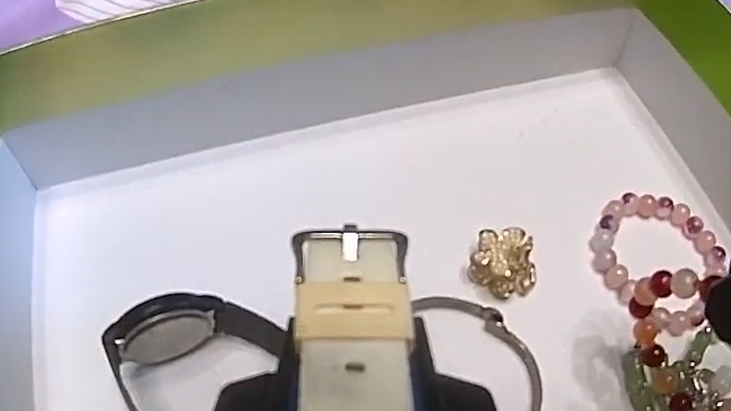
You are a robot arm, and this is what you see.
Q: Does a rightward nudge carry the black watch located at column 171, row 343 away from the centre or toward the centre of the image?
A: Toward the centre
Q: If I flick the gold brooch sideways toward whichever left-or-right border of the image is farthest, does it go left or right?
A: Left
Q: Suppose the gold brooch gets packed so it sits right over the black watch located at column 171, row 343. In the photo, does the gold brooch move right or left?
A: Left
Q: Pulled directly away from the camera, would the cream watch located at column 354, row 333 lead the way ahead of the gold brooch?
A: No
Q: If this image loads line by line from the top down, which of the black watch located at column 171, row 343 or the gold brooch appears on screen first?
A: The gold brooch
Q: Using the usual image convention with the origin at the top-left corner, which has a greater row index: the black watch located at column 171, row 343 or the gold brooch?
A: The black watch
